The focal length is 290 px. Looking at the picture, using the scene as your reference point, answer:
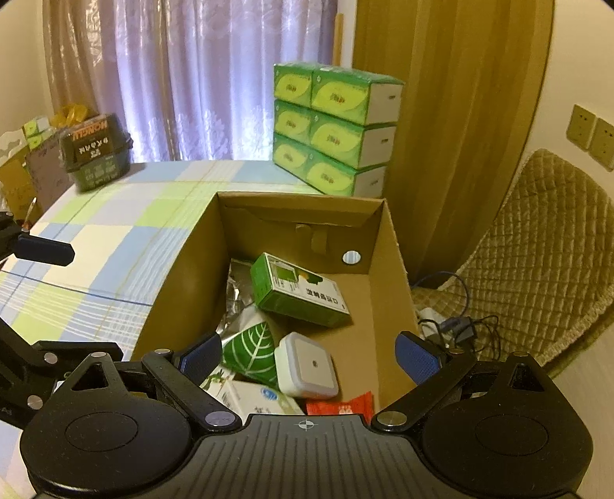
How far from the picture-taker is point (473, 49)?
0.470m

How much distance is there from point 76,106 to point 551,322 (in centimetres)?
217.7

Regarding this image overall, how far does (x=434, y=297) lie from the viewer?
2.660 ft

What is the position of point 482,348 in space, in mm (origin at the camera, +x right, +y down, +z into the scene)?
(448, 245, 617)

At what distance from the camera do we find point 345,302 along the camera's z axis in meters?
0.387

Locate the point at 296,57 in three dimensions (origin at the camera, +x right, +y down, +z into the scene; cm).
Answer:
(-4.9, -93.0, 120.0)

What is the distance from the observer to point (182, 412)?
58 mm

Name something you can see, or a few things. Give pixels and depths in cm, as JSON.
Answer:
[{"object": "white case", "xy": [306, 371], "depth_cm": 26.1}, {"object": "leaf bag", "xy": [251, 351], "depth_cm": 27.4}, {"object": "box", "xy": [176, 275], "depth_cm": 25.9}, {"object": "quilted chair", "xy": [533, 259], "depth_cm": 50.8}, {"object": "green carton", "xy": [299, 294], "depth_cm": 30.1}, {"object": "dark green tub", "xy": [97, 149], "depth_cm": 55.7}]

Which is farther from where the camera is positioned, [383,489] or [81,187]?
[81,187]

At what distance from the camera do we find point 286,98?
55.3 centimetres

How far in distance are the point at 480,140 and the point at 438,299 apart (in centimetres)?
47.0

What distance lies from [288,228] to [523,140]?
705mm

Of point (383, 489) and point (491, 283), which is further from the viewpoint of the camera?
point (491, 283)

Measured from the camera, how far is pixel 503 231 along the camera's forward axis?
0.628 m

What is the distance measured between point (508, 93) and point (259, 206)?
671mm

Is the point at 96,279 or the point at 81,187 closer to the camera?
the point at 96,279

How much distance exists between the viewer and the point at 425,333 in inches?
24.13

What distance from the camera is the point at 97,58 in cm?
108.8
